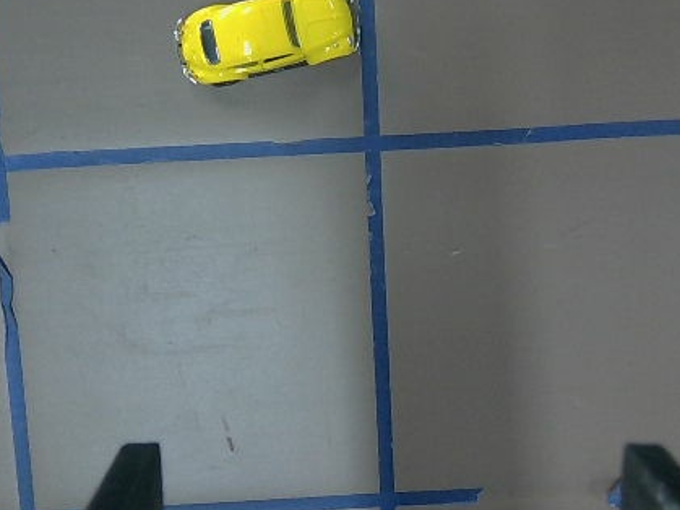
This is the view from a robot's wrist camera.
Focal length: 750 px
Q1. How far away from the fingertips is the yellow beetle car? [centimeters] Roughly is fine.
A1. 33

